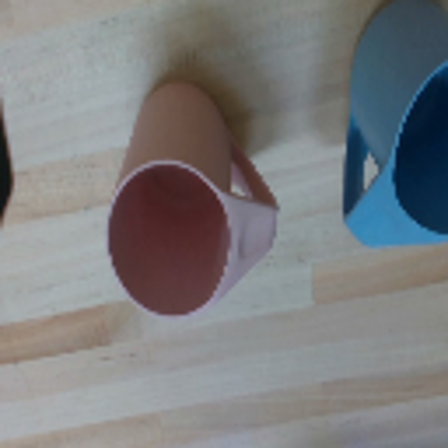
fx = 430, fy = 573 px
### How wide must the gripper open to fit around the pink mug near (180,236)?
about 0.108m

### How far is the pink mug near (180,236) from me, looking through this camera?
about 0.315m

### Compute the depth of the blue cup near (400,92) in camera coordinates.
about 0.228m

